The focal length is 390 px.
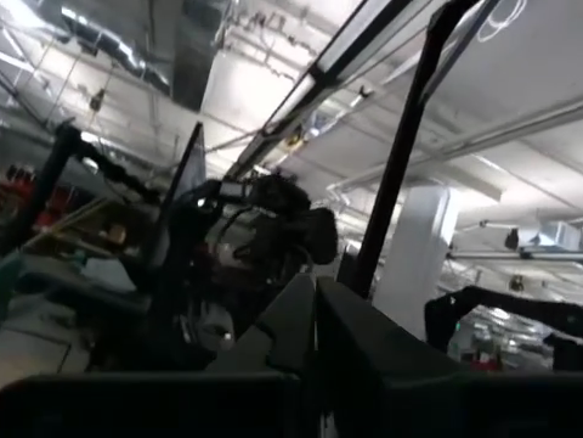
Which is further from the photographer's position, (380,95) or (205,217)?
(380,95)

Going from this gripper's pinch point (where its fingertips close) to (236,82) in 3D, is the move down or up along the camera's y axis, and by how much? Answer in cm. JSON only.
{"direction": "up", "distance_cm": 125.0}

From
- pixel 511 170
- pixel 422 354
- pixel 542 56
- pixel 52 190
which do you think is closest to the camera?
pixel 422 354

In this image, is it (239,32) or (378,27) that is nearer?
(378,27)

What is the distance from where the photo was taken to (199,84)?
3.67 meters

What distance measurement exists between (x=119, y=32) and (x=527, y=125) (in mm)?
3340

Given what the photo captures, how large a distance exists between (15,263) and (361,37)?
5.545 feet

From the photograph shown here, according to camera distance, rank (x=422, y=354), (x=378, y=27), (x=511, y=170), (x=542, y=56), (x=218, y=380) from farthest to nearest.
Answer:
(x=511, y=170), (x=542, y=56), (x=378, y=27), (x=422, y=354), (x=218, y=380)

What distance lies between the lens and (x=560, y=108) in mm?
2730

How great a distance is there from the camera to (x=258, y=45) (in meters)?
3.07

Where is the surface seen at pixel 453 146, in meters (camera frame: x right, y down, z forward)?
(1.427, -0.637, 3.515)

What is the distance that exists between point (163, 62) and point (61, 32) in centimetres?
88.2

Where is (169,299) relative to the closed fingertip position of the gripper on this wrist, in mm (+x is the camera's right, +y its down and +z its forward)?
(-235, 131, 616)

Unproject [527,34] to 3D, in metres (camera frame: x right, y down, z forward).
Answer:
(1.378, -1.075, 2.331)

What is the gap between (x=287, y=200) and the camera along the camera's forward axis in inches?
24.92

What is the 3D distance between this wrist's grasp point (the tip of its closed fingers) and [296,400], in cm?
7.5

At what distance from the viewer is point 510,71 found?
260.6 cm

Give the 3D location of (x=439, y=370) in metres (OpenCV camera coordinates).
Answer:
(0.021, 0.022, 0.056)

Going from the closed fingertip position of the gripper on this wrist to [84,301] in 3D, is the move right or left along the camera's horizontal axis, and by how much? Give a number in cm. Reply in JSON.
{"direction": "left", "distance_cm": 49.4}

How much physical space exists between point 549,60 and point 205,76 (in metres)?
2.61

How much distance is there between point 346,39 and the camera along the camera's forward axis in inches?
75.14

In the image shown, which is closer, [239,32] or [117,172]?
[117,172]

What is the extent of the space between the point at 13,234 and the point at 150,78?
122.35 inches

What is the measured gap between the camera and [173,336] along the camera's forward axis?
2.341 ft

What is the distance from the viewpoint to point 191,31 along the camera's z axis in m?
3.05

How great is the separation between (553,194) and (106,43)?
4.34 meters

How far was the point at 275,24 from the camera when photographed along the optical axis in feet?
9.41
